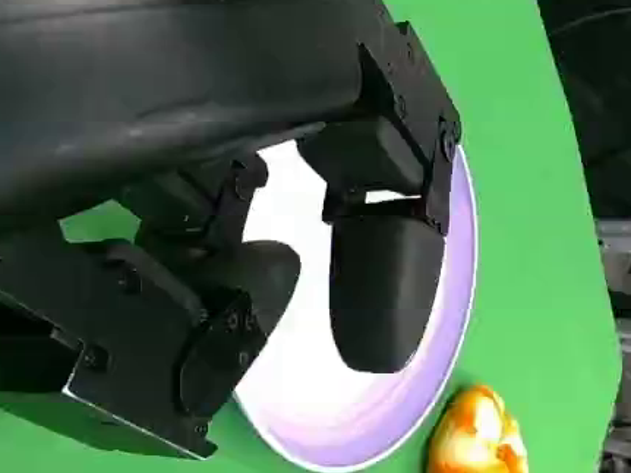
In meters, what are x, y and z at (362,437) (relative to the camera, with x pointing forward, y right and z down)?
(0.288, 0.024, 0.102)

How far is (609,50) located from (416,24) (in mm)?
567

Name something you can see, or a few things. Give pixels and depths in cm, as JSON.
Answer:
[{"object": "plate", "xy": [379, 416], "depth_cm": 30.1}]

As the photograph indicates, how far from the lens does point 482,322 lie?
0.407 metres

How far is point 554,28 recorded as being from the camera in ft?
2.587

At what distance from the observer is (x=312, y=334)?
0.897 ft

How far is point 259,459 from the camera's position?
251 mm

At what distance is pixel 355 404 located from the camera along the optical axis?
295mm

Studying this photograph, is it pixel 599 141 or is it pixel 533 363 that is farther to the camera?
pixel 599 141

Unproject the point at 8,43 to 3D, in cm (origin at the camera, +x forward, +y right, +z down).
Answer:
(5.4, -2.7, -1.7)

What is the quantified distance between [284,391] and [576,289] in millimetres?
412

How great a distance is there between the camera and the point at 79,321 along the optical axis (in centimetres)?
7.8

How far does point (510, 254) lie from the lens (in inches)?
17.32

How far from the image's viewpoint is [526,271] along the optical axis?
466mm

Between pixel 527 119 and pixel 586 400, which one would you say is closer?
pixel 527 119

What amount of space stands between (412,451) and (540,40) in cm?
35.6

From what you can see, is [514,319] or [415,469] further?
[514,319]

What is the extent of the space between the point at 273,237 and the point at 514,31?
0.978 ft
